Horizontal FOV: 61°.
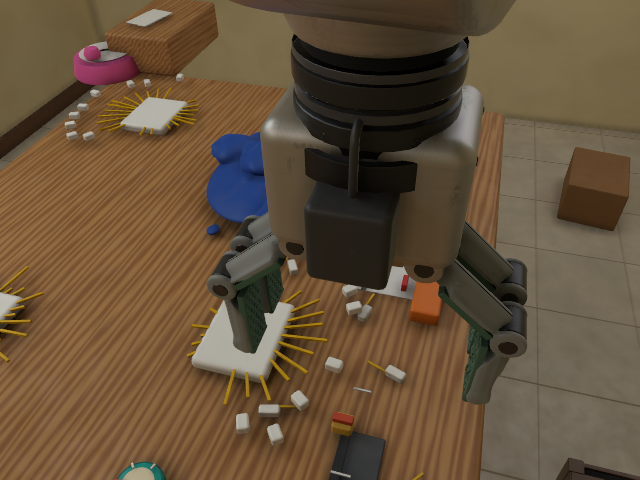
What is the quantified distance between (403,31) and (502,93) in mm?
2904

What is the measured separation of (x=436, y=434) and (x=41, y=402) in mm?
605

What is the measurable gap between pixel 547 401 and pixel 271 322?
1.100m

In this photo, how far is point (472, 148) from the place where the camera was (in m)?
0.189

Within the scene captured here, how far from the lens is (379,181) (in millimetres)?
193

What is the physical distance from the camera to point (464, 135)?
191 millimetres

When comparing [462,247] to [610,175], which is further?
[610,175]

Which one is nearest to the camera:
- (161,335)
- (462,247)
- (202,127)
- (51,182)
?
(462,247)

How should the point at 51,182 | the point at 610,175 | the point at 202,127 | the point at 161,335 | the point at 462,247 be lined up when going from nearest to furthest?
the point at 462,247 < the point at 161,335 < the point at 51,182 < the point at 202,127 < the point at 610,175

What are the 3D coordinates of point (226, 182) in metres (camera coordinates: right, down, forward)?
(-0.204, -0.126, 1.195)

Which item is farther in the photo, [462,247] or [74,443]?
[74,443]

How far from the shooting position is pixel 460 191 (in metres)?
0.195

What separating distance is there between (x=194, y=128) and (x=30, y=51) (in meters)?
1.865

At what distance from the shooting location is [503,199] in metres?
2.379

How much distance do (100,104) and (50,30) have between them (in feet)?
5.561

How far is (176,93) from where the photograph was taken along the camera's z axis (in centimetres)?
161.9

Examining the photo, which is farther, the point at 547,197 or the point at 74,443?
the point at 547,197

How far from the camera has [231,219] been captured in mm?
1121

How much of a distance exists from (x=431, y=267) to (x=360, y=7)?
148 mm

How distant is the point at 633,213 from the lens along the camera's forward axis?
229.2cm

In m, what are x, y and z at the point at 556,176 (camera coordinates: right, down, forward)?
(1.080, -0.290, 2.499)

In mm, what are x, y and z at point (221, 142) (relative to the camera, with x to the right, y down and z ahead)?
(-229, -227, 1274)

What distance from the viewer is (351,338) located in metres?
0.931
